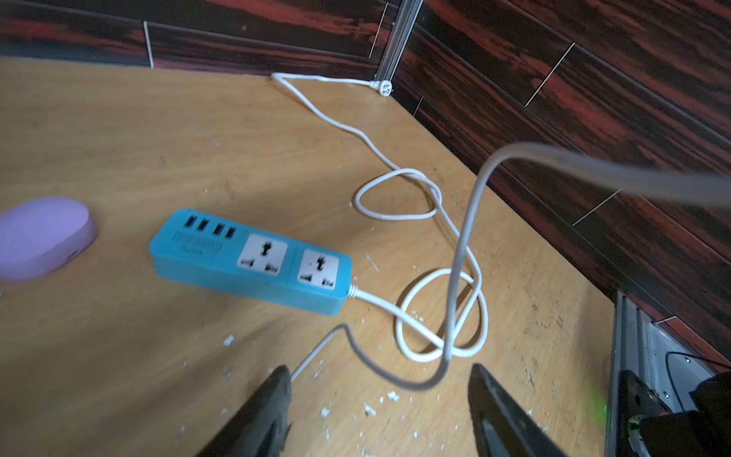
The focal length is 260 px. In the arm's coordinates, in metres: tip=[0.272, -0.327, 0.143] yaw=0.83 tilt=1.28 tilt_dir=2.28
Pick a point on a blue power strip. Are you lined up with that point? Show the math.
Blue power strip: pixel (214, 253)
Going straight down, the gripper lands at: (301, 438)
Gap right in the image ≈ -0.098 m
Gap up in the image ≈ 0.103 m
Image right, in the arm's axes = (cos(yaw), sin(yaw)) = (cos(0.83), sin(0.83)) = (0.675, 0.738)
Image up, in the arm's axes = (-sin(yaw), cos(yaw)) = (-0.738, 0.675)
Move = gap right · image right + gap up · image up = -0.098 · (0.675, 0.738) + 0.103 · (-0.738, 0.675) = (-0.142, -0.003) m
New position = tip + move = (0.272, -0.327) + (-0.142, -0.003) = (0.130, -0.330) m
Distance to move = √((-0.142)² + (-0.003)²) = 0.142 m
Lined up (within 0.02 m)? 0.142 ≥ 0.02, so no
